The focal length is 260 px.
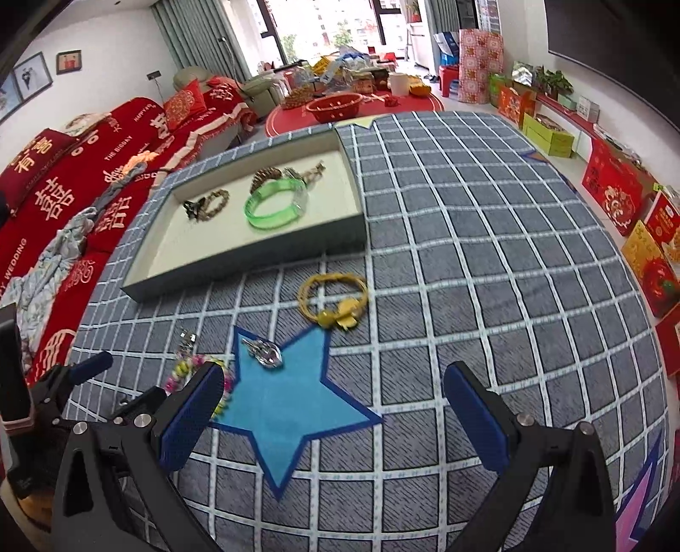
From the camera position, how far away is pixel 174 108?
57.67 inches

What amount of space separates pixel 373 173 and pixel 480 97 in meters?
2.448

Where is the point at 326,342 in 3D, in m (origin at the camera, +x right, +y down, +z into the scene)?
(-0.004, 0.037, 0.185)

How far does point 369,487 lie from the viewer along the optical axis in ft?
0.403

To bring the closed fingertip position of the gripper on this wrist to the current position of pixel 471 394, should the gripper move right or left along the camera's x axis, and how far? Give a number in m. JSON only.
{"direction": "right", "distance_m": 0.049}

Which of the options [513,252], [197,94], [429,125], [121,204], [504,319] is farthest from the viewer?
[197,94]

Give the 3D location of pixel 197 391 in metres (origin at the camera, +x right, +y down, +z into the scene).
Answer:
(-0.050, 0.037, 0.082)

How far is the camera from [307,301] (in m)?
0.207

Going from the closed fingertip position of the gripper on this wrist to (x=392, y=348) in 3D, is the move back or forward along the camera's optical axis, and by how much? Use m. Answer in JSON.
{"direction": "forward", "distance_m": 0.042}

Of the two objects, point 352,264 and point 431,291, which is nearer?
point 431,291

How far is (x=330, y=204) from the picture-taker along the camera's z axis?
0.884 feet

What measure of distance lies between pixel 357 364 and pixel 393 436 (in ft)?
0.180

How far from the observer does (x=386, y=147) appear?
323mm

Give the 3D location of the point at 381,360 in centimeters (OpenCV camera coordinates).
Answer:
(3.2, 4.7, 16.9)

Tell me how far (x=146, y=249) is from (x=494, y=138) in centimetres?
54.1

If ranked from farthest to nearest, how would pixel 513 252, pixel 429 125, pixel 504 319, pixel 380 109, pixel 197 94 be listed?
pixel 197 94 > pixel 380 109 > pixel 429 125 > pixel 513 252 > pixel 504 319

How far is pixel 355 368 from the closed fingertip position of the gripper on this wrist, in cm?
4.6

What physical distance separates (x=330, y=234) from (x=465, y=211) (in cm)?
13.6

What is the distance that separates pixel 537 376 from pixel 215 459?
0.237m

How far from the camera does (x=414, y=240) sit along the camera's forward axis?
0.719 ft

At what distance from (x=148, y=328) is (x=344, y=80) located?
1251 mm

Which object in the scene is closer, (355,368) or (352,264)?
(355,368)

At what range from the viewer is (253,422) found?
162 millimetres

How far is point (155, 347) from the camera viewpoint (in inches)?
8.63

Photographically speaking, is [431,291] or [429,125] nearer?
[431,291]

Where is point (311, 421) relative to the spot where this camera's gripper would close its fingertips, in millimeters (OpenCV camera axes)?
(-15, 49, 27)

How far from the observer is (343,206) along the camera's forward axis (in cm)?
26.3
